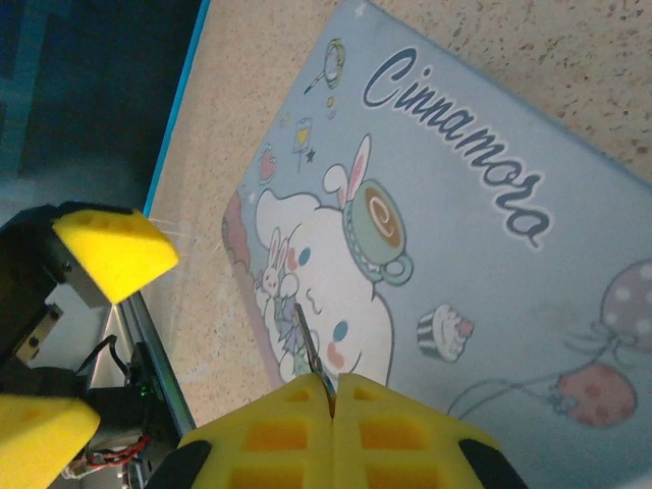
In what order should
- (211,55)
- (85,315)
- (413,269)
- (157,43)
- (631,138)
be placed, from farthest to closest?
(85,315) → (157,43) → (211,55) → (631,138) → (413,269)

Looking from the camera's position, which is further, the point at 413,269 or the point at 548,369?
the point at 413,269

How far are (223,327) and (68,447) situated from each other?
22.8 centimetres

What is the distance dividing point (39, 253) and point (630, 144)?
274mm

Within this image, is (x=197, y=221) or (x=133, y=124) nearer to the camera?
(x=197, y=221)

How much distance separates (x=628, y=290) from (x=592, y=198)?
0.020 m

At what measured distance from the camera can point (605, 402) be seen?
0.074 m

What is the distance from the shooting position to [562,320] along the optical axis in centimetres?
8.1

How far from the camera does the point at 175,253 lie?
0.209 meters

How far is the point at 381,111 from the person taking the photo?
131mm

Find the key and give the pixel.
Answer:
[309,351]

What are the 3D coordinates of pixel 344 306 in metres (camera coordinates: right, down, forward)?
(0.006, 0.019, 0.130)

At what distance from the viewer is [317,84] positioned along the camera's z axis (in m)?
0.162

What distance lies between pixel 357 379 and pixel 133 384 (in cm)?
47.6

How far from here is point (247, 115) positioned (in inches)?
15.37

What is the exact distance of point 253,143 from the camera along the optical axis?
0.371 meters

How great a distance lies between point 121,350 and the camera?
592mm

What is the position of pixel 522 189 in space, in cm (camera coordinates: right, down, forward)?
(4.5, -1.4, 9.1)
